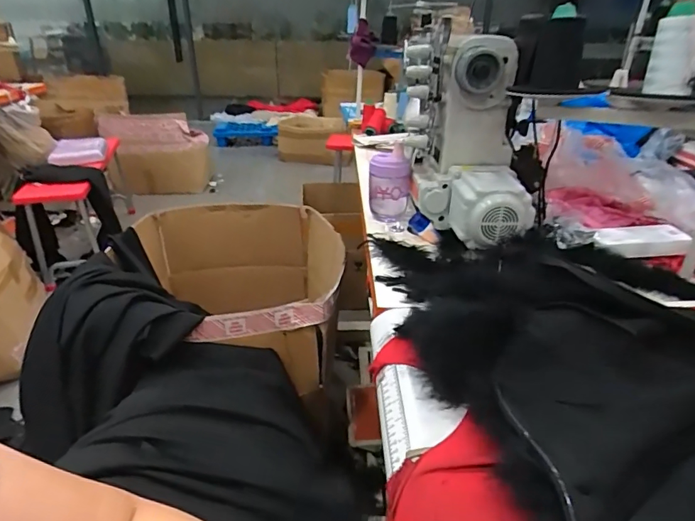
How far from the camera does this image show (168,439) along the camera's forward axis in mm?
661

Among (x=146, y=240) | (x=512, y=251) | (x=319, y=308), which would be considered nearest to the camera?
(x=512, y=251)

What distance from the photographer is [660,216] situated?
0.87 m

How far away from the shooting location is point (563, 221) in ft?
2.66

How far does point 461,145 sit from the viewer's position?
0.82m

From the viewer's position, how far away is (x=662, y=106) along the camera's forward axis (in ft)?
1.94

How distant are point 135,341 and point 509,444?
2.418 ft

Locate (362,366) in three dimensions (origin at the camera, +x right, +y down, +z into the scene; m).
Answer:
(0.057, 0.394, 1.699)

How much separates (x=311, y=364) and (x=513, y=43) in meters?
0.73

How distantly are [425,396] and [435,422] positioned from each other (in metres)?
0.04

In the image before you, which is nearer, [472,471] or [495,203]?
[472,471]

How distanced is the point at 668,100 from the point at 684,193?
334 mm

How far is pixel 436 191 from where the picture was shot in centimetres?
79.5

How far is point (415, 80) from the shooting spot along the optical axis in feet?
2.86

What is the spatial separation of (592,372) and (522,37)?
0.51 m

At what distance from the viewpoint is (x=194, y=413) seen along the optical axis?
741 millimetres

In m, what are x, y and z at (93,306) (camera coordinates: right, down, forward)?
(-0.511, 0.093, 0.927)

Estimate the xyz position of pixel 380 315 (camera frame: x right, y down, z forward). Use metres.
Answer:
(0.045, 0.075, 0.623)

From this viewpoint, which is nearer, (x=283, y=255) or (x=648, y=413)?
(x=648, y=413)

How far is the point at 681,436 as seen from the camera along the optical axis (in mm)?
394

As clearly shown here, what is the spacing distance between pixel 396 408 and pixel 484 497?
131 millimetres

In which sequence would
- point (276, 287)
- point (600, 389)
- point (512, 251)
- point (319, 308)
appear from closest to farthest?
point (600, 389)
point (512, 251)
point (319, 308)
point (276, 287)

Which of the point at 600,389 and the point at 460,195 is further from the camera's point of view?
the point at 460,195
